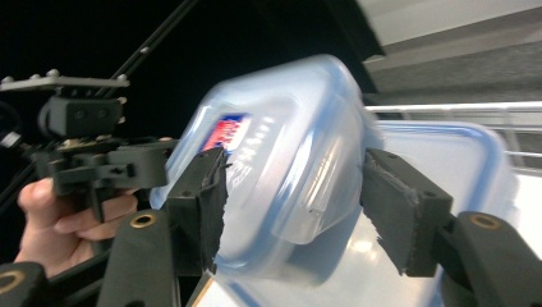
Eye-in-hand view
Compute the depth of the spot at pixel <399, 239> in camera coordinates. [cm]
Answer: 7.9 centimeters
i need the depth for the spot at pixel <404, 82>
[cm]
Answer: 149.9 centimeters
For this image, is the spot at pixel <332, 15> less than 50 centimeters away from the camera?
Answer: no
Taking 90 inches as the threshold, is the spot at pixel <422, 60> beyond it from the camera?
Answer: no
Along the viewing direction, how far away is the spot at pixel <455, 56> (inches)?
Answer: 54.2 inches
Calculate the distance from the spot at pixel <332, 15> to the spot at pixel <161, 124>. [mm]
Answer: 801 millimeters
